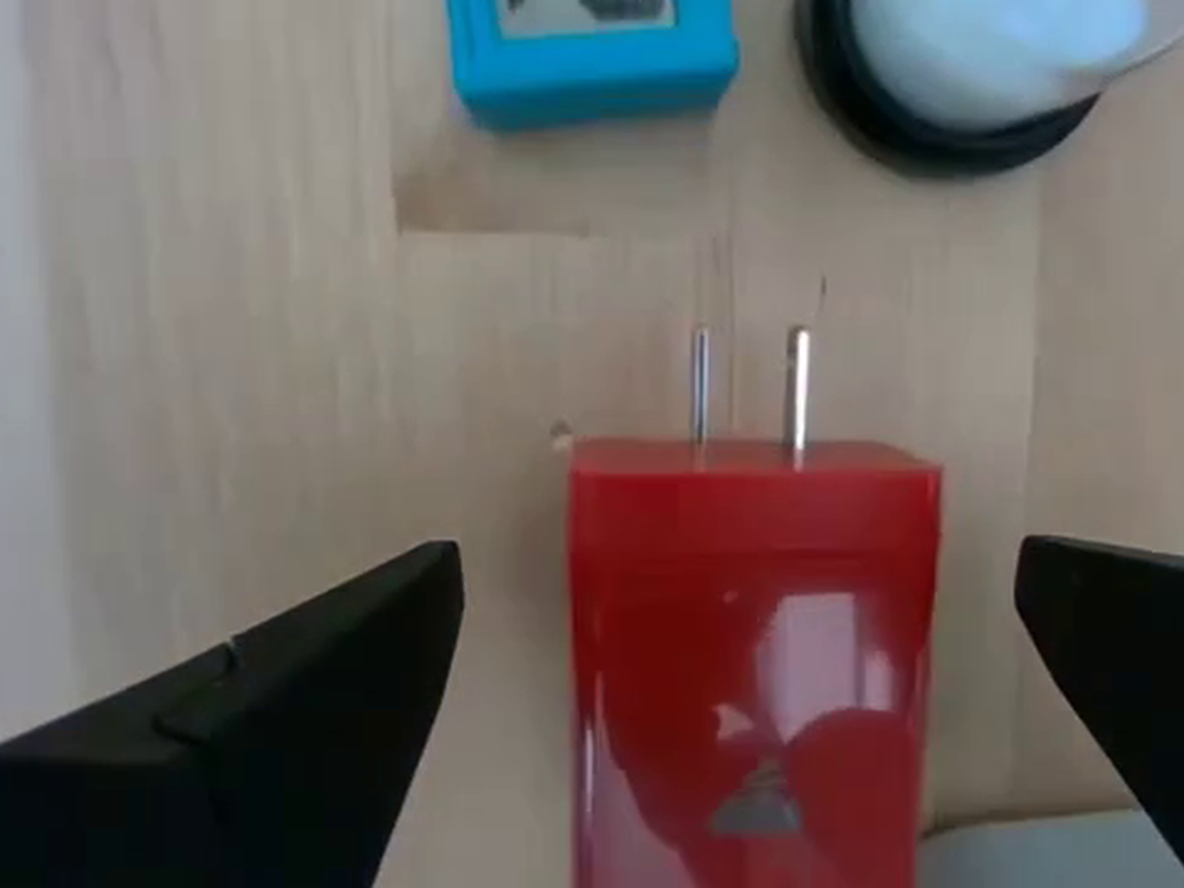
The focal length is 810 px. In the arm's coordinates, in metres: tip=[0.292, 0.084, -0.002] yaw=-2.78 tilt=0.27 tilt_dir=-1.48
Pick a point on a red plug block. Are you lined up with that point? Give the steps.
Red plug block: pixel (753, 654)
Going straight down, the gripper lands at: (752, 575)
Gap right in the picture ~ -0.002 m
Gap up in the picture ~ -0.006 m
Picture right, in the arm's axes = (cos(yaw), sin(yaw)) = (cos(-2.78), sin(-2.78)) = (-0.935, -0.354)
Picture up, in the arm's axes = (-sin(yaw), cos(yaw)) = (0.354, -0.935)
Move = gap right * picture right + gap up * picture up = -0.002 * (-0.935, -0.354) + (-0.006) * (0.354, -0.935) = (0.000, 0.006) m
Goal = tip + move = (0.292, 0.084) + (0.000, 0.006) = (0.292, 0.090) m
Distance to move = sqrt(0.000**2 + 0.006**2) = 0.006 m
Lined up (within 0.02 m)? 0.006 < 0.02, so yes
